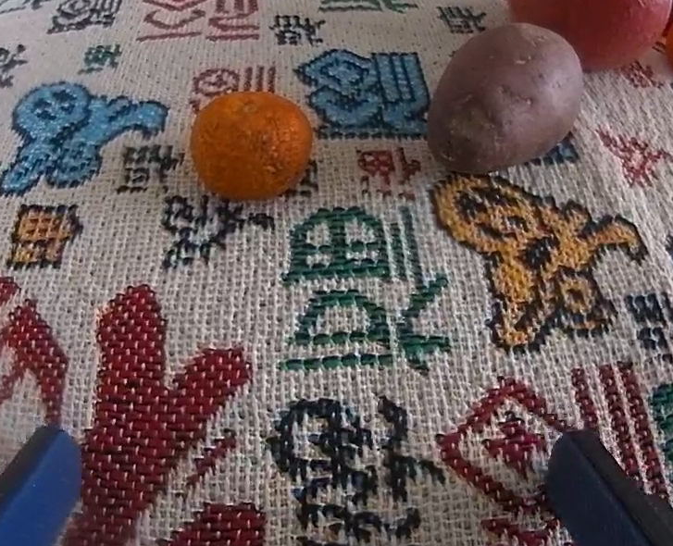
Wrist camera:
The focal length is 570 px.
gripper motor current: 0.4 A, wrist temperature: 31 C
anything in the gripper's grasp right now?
No, it's empty.
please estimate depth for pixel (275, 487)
10.9 centimetres
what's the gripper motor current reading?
0.4 A
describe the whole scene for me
A woven cream cloth with red, blue, green, yellow and black motifs fills the view. An orange citrus fruit and a purplish-brown tuber rest on it towards the back, with a reddish round item and a bit of something orange cut off at the upper right. Two dark blue gripper fingers show at the lower corners.
